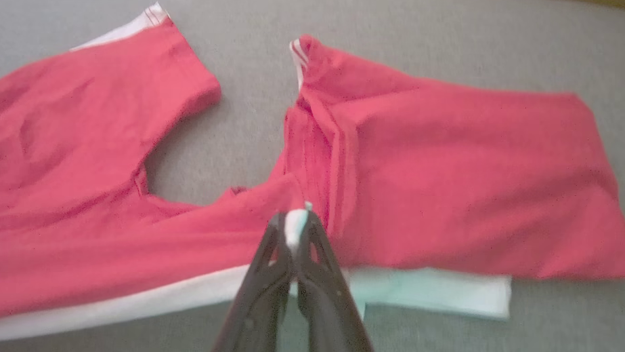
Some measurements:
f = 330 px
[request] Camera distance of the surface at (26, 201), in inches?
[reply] About 8.4 inches from the camera.
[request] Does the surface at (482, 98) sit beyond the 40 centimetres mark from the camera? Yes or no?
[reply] no
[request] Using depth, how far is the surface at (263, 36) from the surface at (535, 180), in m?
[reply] Around 0.264 metres.
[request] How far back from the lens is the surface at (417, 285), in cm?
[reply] Around 20.3 centimetres.
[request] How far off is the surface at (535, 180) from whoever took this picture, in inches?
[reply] Roughly 8.6 inches from the viewpoint.
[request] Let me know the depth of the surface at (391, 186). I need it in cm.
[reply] It's roughly 21.8 centimetres from the lens.
